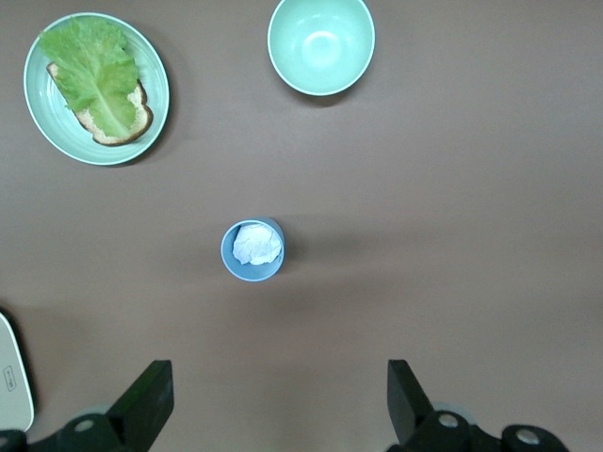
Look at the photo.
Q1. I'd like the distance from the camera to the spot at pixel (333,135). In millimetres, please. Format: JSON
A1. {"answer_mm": 525}

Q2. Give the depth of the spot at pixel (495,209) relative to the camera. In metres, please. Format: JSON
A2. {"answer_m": 0.540}

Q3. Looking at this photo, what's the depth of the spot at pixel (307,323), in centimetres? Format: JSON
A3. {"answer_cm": 57.8}

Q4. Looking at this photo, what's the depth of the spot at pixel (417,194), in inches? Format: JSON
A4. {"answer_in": 21.2}

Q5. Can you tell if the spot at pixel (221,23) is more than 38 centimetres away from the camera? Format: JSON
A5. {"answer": true}

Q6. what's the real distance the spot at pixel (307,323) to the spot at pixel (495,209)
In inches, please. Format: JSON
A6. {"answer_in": 13.1}

